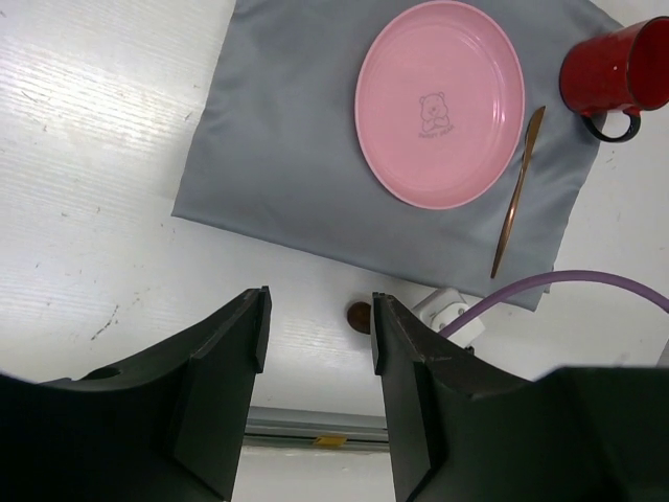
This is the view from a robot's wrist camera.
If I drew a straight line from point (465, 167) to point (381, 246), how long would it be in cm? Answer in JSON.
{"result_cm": 13.0}
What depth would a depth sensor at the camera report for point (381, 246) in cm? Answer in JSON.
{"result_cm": 43.7}
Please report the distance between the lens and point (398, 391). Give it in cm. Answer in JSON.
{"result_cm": 9.7}
